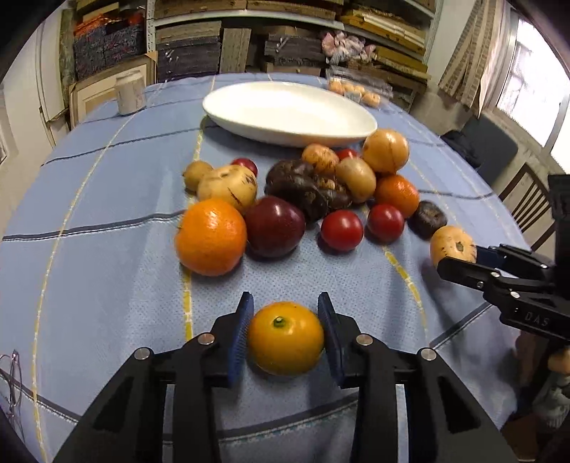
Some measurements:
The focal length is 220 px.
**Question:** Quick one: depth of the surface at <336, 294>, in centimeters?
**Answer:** 14.4 cm, roughly.

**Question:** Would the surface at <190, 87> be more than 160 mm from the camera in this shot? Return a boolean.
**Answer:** True

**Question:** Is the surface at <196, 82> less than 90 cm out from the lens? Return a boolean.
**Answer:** True

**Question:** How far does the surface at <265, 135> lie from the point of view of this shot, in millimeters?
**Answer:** Looks like 205 mm.

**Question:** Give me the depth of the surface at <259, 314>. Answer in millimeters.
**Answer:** The camera is 98 mm from the surface at <259, 314>.

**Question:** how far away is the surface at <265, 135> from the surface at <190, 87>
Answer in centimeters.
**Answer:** 39.5 cm

